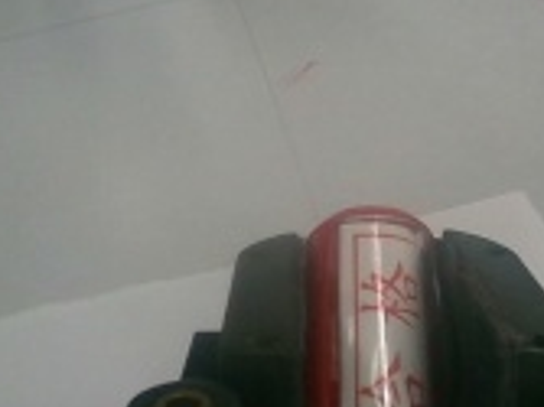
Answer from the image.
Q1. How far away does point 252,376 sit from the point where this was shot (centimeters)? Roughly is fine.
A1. Around 7 centimeters.

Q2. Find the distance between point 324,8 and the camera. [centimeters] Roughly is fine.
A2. Somewhere near 22 centimeters.

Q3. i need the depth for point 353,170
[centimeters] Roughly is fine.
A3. Roughly 19 centimeters from the viewpoint.

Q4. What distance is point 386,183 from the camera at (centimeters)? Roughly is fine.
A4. It's about 19 centimeters away.

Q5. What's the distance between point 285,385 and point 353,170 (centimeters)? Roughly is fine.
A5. Somewhere around 13 centimeters.

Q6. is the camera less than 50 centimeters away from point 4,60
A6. Yes

